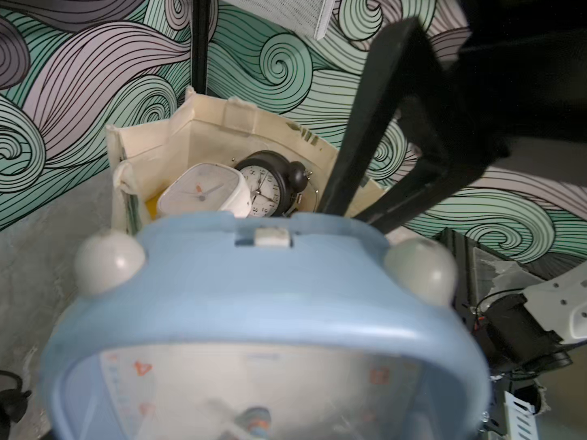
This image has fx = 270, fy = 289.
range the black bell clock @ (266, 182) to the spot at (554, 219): 64 cm
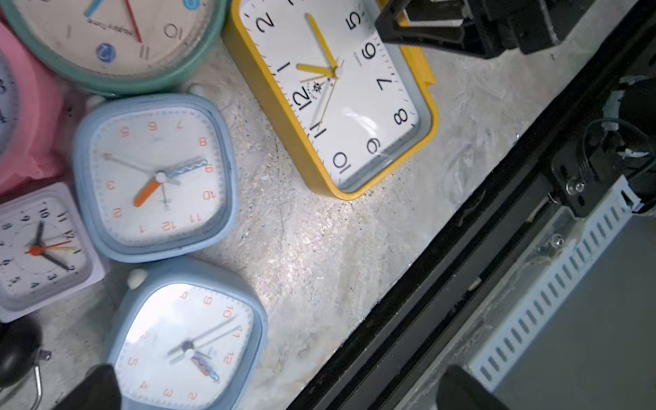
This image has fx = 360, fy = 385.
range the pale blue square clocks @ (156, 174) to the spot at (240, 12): 11 cm
